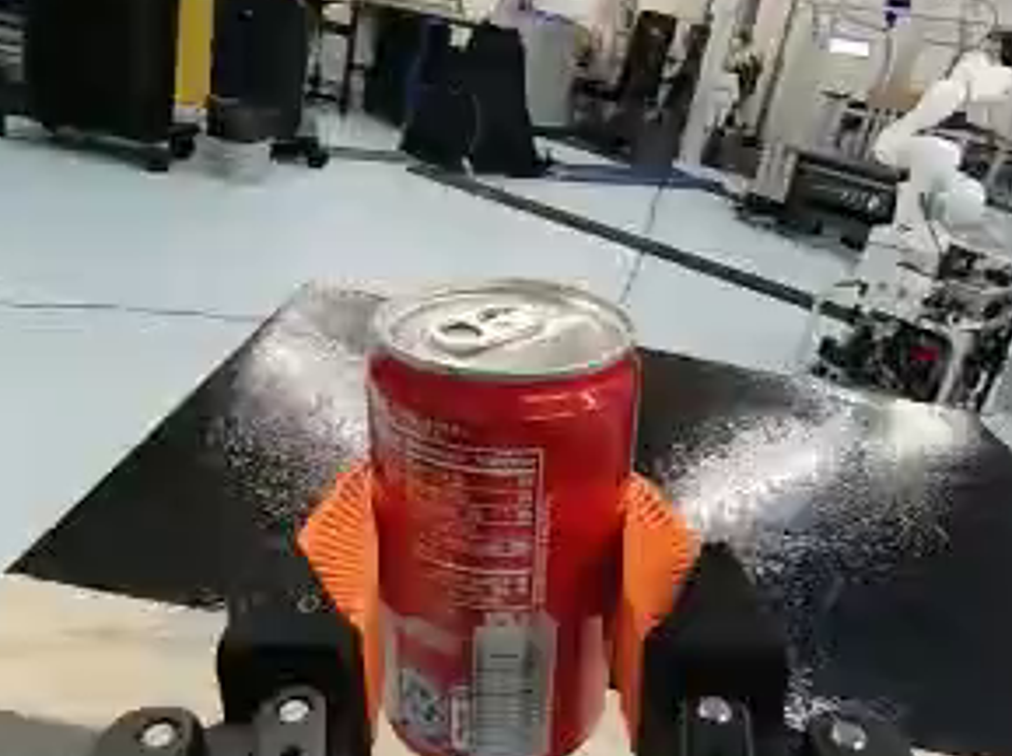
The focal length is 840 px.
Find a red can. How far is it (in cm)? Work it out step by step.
Position in the image: (527, 638)
Edges: (379, 528), (621, 528)
Size in the image = 621 - 379 = 242 px
Real size ~ 5.1 cm
Distance = focal length * real size / size in the image = 840 * 5.1 / 242 = 17.7 cm
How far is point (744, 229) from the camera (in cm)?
577.3
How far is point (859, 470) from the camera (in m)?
0.463
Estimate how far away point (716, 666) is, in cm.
13.4
